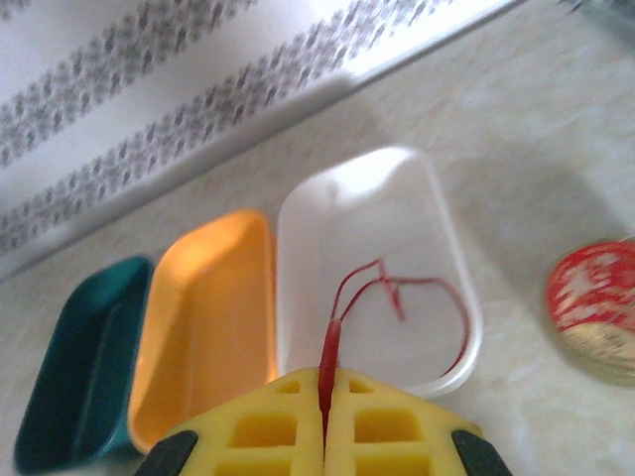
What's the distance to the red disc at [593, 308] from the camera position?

261 millimetres

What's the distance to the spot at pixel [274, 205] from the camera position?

531 millimetres

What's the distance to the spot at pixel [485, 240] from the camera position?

365 millimetres

